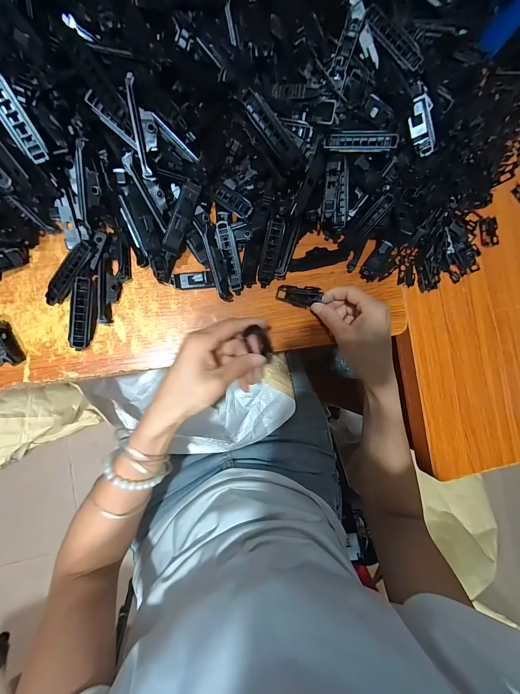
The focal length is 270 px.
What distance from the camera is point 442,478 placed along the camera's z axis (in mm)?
361

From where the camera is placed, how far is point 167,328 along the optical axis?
319 mm

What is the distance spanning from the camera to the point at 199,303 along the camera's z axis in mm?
326

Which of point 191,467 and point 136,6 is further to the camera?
point 191,467

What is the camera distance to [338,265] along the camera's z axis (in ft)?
1.152

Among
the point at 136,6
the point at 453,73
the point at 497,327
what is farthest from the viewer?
the point at 497,327

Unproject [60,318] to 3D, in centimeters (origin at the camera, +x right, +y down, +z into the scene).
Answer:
(-22.0, -3.2, 30.2)

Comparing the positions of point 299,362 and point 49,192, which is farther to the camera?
point 299,362

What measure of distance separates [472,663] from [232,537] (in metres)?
0.196

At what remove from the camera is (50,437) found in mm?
768

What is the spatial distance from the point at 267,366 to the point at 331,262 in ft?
0.546

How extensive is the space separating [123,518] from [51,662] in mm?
97

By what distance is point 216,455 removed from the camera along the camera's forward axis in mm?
409

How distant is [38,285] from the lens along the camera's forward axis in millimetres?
301

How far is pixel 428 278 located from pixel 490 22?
0.281 m

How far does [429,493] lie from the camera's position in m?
0.832

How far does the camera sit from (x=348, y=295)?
0.298 meters

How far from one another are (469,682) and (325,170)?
0.419m

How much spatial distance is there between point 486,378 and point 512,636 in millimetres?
271

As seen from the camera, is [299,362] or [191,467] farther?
[299,362]

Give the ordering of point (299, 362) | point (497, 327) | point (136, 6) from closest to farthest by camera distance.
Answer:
point (136, 6) → point (497, 327) → point (299, 362)

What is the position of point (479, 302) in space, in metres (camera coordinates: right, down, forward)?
(0.303, -0.061, 0.378)

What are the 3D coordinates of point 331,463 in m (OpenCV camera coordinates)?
(0.116, 0.189, 0.443)
